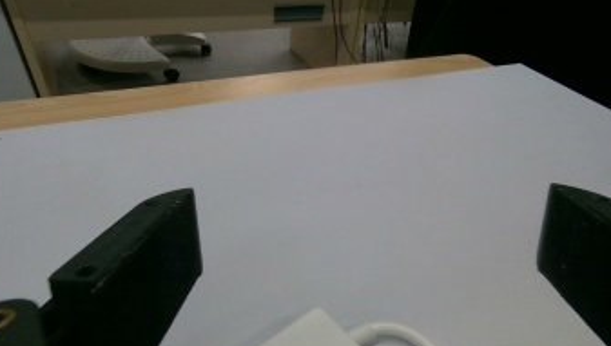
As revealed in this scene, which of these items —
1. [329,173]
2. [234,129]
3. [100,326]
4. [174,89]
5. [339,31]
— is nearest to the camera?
[100,326]

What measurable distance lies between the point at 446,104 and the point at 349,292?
1.039ft

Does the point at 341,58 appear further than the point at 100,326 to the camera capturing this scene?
Yes

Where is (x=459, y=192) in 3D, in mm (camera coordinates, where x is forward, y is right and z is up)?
(336, 135, -17)

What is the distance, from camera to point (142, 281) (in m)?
0.075

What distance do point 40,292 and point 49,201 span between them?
0.083m

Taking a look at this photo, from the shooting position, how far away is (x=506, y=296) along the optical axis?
252mm

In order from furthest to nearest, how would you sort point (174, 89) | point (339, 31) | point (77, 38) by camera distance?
1. point (339, 31)
2. point (77, 38)
3. point (174, 89)

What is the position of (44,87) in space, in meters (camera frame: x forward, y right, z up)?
(1.280, -0.815, 0.267)

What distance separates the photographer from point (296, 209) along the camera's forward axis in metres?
0.304

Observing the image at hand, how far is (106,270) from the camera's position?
65 mm

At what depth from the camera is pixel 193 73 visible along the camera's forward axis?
1.722 metres

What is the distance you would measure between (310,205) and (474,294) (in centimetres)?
13.3

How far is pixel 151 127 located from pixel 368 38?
61.61 inches

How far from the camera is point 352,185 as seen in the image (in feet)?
1.095

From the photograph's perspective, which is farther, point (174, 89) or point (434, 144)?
point (174, 89)

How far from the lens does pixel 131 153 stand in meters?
0.345

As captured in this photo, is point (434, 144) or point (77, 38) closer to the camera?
point (434, 144)

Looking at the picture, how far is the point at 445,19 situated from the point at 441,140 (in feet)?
3.114

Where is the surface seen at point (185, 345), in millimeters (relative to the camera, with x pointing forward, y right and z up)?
(212, -64, -92)

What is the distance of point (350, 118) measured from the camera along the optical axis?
425 mm

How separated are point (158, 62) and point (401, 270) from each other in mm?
1628

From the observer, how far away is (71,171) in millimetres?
320
